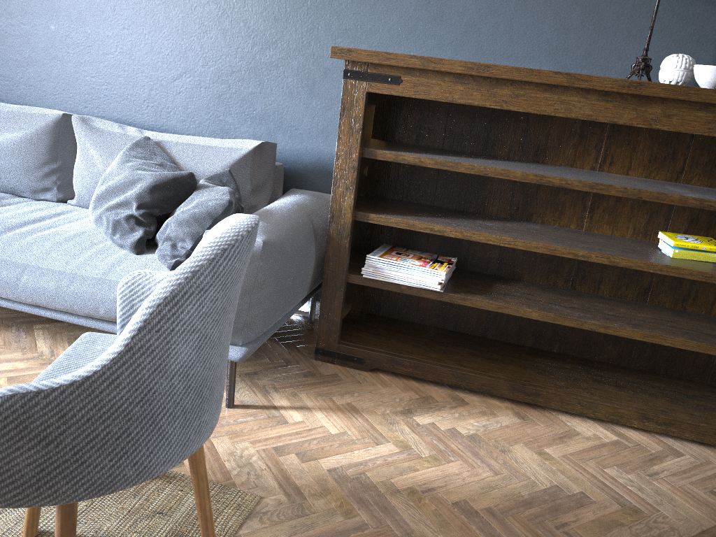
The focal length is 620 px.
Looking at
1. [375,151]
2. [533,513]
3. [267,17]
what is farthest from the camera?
[267,17]

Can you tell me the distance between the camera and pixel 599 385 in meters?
2.33

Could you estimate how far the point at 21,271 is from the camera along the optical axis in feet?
6.80

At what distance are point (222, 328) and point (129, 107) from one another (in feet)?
6.66

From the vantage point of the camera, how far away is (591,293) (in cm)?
248

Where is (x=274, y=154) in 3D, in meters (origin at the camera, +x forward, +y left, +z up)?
(2.51, 0.34, 0.50)

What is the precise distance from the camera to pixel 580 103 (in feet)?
6.39

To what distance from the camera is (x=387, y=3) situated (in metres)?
2.42

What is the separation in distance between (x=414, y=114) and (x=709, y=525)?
171 centimetres

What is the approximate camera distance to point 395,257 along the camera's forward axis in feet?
7.72

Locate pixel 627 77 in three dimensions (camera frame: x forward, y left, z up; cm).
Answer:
(217, -94, 70)

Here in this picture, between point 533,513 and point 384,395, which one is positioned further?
point 384,395

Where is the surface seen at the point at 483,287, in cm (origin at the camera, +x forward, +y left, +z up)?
(239, -48, -3)

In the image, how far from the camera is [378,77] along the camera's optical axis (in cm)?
209

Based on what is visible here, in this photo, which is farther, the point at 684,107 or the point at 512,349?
the point at 512,349

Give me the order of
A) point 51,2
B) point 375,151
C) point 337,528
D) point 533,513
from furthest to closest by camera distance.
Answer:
point 51,2
point 375,151
point 533,513
point 337,528

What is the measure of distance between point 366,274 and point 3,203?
154 cm

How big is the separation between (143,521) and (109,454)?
0.56 m

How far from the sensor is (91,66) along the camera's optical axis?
2.82m

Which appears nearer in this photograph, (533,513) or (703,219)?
(533,513)

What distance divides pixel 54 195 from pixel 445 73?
174 cm

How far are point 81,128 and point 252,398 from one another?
1.35 metres

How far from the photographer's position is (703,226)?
7.55 feet
